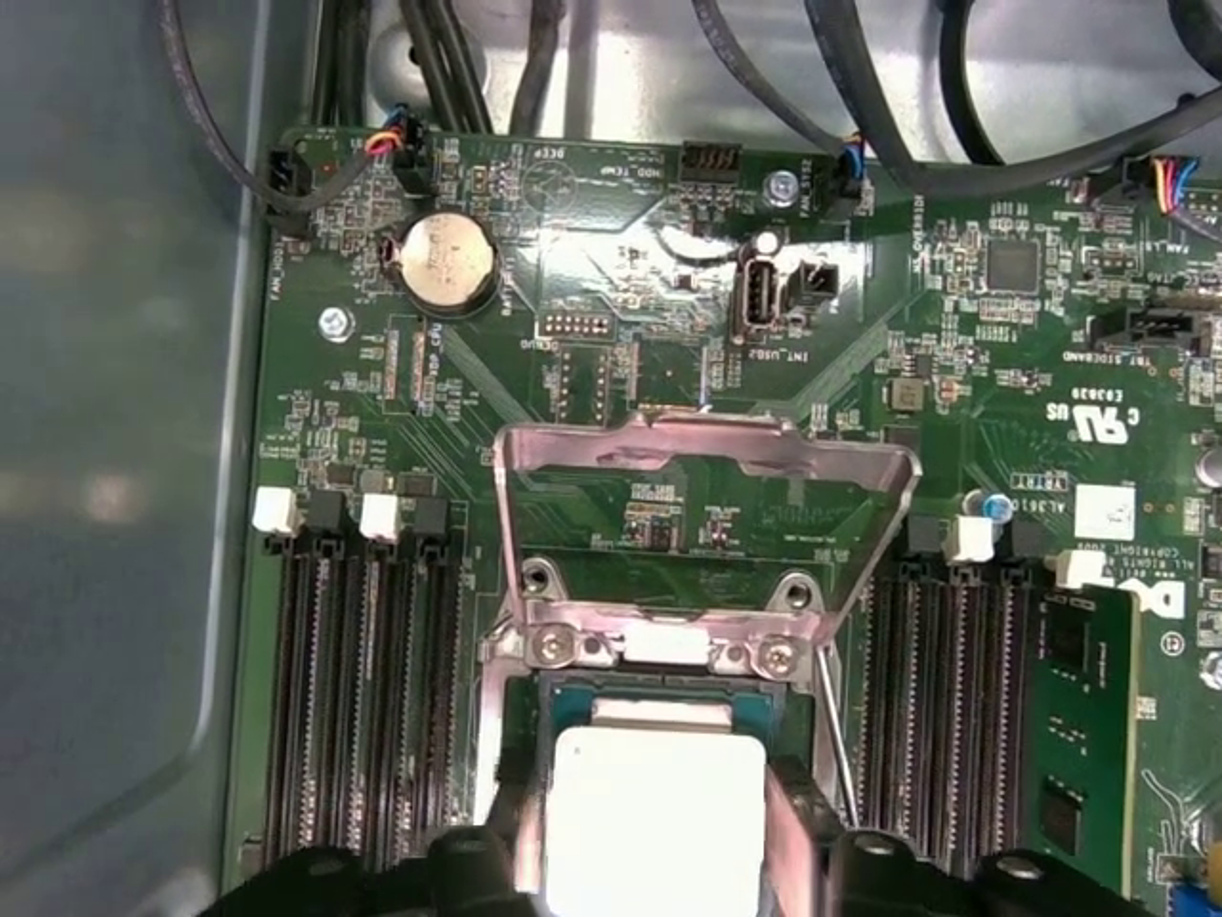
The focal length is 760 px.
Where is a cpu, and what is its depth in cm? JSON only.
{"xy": [648, 812], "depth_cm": 14.6}
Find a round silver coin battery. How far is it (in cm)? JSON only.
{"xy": [443, 264], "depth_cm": 15.8}
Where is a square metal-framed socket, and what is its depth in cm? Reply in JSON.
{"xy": [659, 648], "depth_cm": 15.2}
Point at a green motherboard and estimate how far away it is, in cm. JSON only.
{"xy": [573, 342], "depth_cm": 16.4}
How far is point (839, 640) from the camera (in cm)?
16.0
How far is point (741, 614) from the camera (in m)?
0.155
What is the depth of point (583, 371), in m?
0.163
